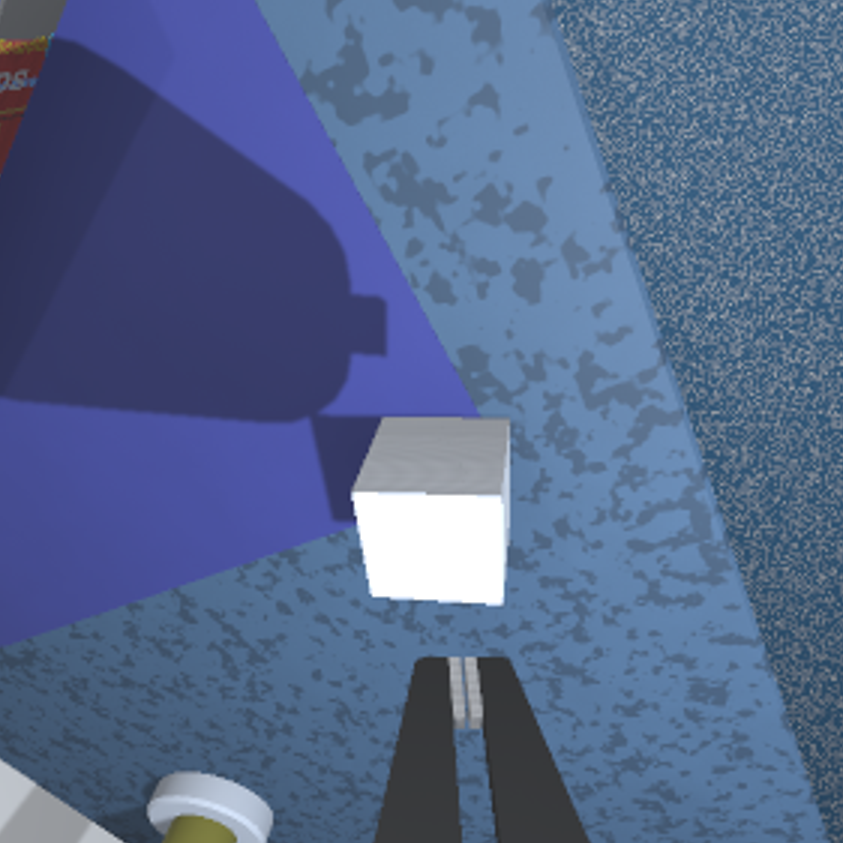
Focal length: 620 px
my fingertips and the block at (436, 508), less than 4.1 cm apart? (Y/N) N.
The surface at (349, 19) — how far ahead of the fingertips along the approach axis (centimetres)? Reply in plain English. The gripper's remaining advance to be level with the surface at (349, 19) is 11.2 cm.
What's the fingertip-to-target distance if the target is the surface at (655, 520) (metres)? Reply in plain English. Straight-line range from the fingertips to the surface at (655, 520): 0.147 m.
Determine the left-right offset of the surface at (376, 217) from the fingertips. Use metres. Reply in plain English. Measured sideways from the fingers, the position of the surface at (376, 217) is 0.020 m left.
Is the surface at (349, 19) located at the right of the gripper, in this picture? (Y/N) N.
